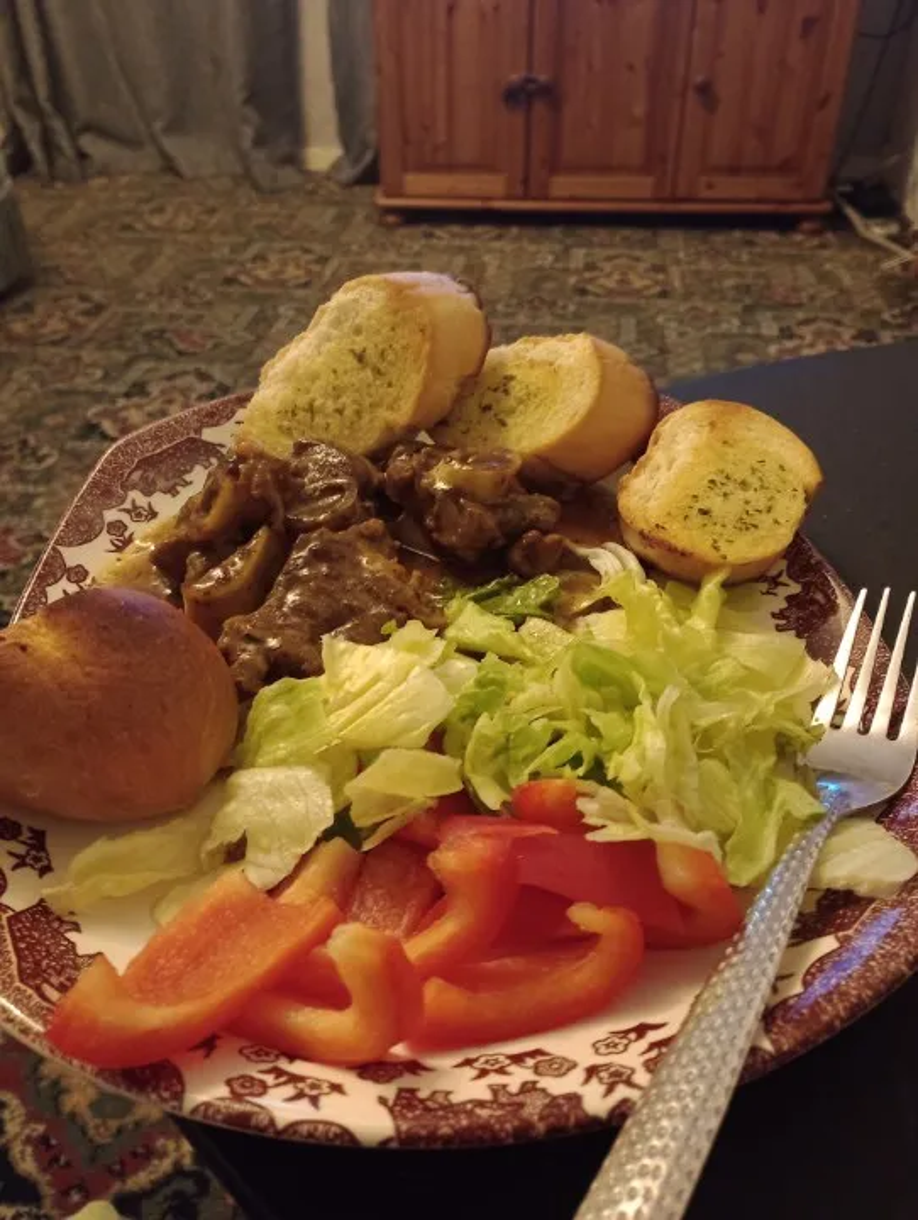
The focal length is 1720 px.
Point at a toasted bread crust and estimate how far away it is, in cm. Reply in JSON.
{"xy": [381, 404], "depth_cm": 55.0}
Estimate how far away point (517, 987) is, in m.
0.37
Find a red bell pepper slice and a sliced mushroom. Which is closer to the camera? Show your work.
Red bell pepper slice: pixel (187, 975), depth: about 36.6 cm
Sliced mushroom: pixel (234, 582), depth: about 48.2 cm
Depths: 36.6 < 48.2
Closer: red bell pepper slice
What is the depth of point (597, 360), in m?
0.54
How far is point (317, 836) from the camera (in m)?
0.40
